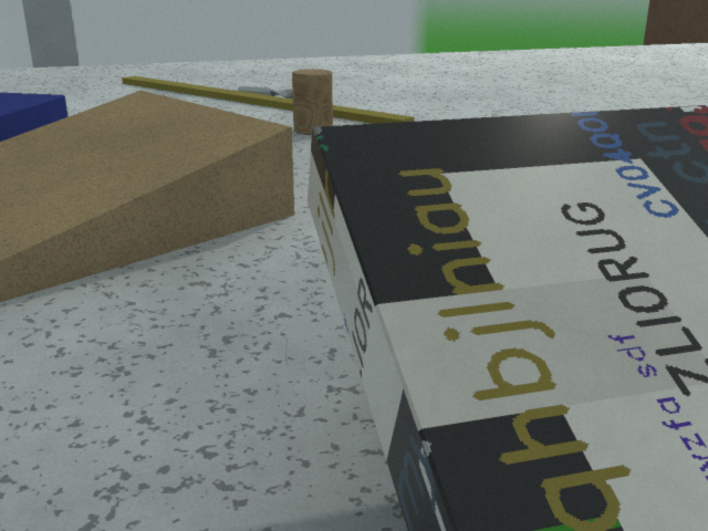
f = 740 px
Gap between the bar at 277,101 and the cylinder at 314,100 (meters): 0.03
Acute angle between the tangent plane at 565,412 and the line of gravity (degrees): 68
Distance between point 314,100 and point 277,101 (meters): 0.09
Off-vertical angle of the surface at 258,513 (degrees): 90
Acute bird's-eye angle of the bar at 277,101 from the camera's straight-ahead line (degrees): 53
